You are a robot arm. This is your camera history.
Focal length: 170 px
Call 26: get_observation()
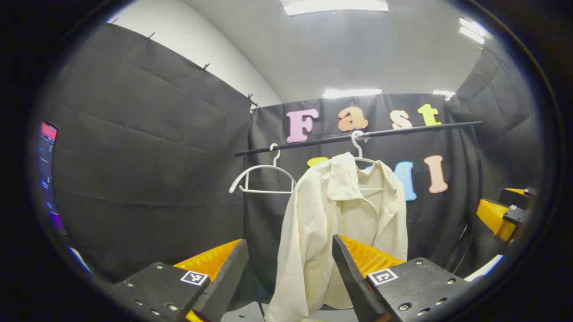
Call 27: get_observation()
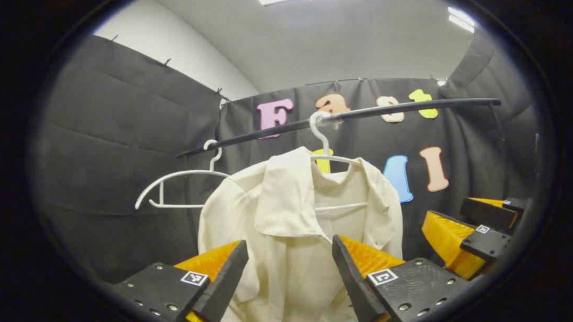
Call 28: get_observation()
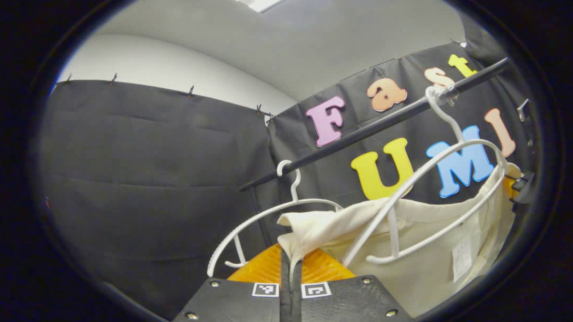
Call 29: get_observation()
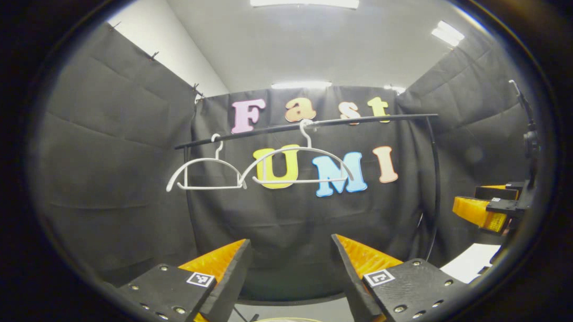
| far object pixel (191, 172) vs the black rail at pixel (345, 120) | pixel (191, 172) |
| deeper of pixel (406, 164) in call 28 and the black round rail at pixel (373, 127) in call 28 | pixel (406, 164) in call 28 |
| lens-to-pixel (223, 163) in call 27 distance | 115.7 centimeters |
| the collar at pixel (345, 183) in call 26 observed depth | 43.5 centimeters |
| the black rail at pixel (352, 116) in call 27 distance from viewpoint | 30.6 centimeters |
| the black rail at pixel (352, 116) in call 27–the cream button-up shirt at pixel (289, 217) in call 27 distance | 24.3 centimeters |
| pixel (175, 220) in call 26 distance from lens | 73.0 centimeters |
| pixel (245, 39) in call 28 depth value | 164.8 centimeters |
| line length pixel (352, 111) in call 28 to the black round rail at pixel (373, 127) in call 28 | 87.1 centimeters |
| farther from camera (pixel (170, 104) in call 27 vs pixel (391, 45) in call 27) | pixel (391, 45) in call 27 |
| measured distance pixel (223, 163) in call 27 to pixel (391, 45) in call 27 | 268.4 centimeters |
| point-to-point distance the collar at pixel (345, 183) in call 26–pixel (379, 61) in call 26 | 260.3 centimeters |
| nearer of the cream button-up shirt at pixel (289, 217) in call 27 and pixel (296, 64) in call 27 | the cream button-up shirt at pixel (289, 217) in call 27 |
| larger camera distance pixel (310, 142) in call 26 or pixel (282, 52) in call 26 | pixel (282, 52) in call 26 |
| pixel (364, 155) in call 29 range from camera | 106.2 centimeters |
